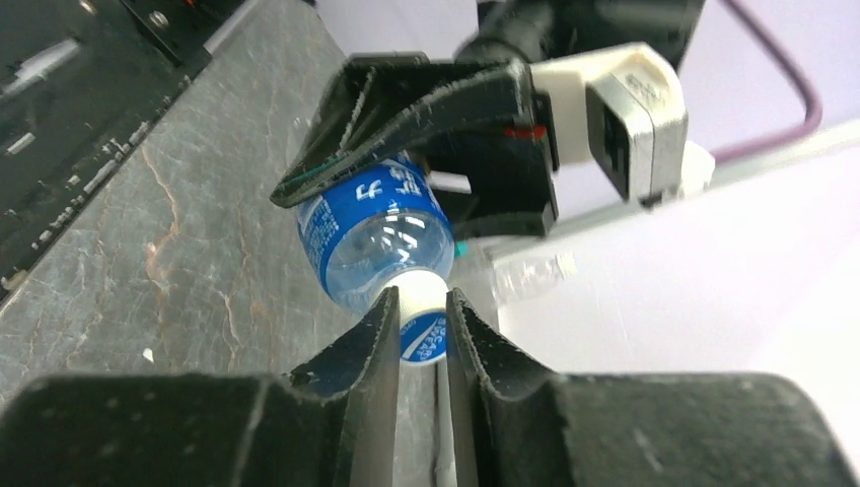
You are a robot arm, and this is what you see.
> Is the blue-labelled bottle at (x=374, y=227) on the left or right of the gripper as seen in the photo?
Left, judging by the image.
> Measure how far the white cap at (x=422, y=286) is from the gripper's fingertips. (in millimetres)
I'd put it at 3 millimetres.
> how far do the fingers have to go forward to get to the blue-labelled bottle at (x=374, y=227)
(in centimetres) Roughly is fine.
Close to 3 centimetres.
